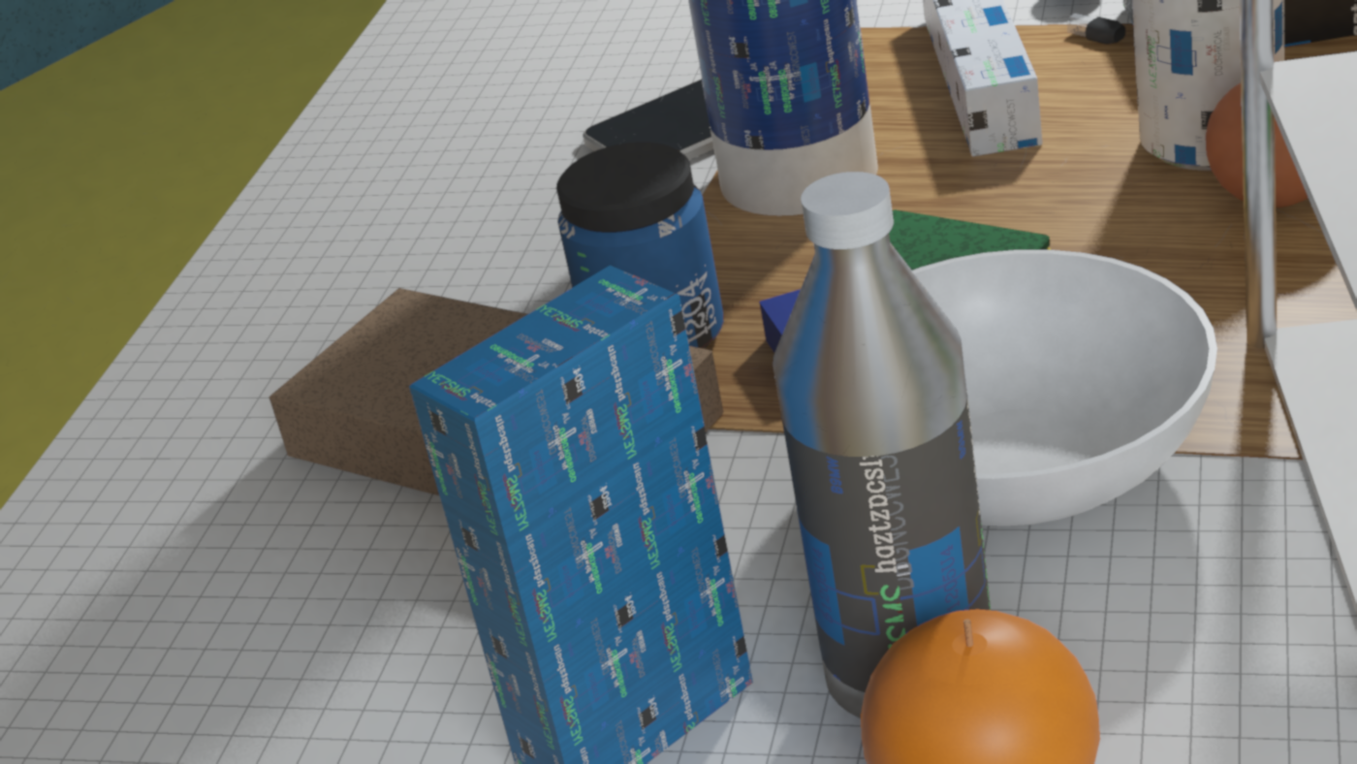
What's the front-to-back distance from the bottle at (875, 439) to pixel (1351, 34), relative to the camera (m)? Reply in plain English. Compared with the bottle at (875, 439), pixel (1351, 34) is farther from the lens by 0.5 m.
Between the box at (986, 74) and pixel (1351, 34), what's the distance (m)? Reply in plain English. The distance of the box at (986, 74) from pixel (1351, 34) is about 0.2 m.
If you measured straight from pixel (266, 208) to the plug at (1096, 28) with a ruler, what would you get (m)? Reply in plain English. distance from pixel (266, 208) to the plug at (1096, 28) is roughly 0.5 m
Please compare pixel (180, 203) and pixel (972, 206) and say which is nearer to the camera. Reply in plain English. Comparing pixel (180, 203) with pixel (972, 206), the nearer to the camera is pixel (972, 206).
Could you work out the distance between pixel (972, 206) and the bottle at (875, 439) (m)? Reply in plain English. Taking depth into account, pixel (972, 206) and the bottle at (875, 439) are 0.4 m apart.
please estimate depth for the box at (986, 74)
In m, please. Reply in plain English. In camera coordinates, the box at (986, 74) has a depth of 1.2 m.
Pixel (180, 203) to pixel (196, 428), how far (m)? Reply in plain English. Straight-line distance, pixel (180, 203) to pixel (196, 428): 2.0 m.
